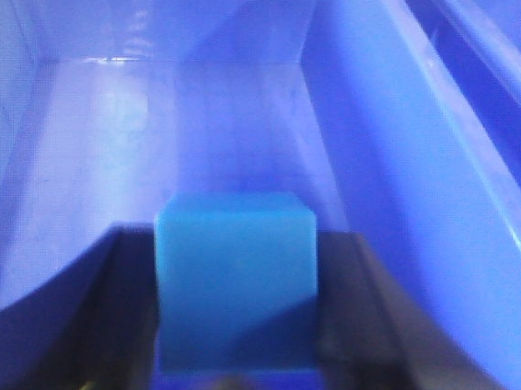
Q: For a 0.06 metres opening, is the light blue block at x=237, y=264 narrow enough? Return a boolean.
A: True
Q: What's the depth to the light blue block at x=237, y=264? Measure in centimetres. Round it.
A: 9 centimetres
